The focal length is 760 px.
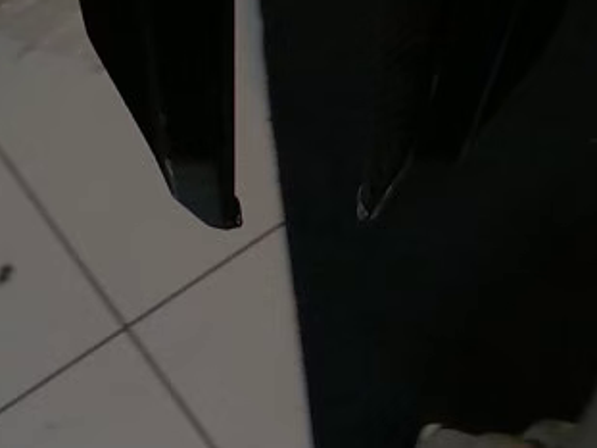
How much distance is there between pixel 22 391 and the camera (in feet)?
1.985

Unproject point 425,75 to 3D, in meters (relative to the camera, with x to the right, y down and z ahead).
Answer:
(0.013, -0.016, 0.084)

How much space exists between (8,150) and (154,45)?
70.1 centimetres

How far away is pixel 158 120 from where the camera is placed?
0.083 meters

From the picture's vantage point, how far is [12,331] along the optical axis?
630 millimetres

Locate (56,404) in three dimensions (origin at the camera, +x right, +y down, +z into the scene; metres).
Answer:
(-0.199, 0.148, 0.602)

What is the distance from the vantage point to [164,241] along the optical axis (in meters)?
0.683

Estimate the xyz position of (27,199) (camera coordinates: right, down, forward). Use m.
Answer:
(-0.252, -0.023, 0.696)

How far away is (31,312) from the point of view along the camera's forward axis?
2.103 ft

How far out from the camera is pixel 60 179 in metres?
0.709

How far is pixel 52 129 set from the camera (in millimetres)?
736

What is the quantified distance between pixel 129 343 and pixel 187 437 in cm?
9.7

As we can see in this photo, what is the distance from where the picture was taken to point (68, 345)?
62.9 cm

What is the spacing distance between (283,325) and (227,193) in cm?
55.4

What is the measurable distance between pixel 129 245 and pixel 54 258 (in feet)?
0.223

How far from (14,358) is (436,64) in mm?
607

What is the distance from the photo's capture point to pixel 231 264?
0.675 meters
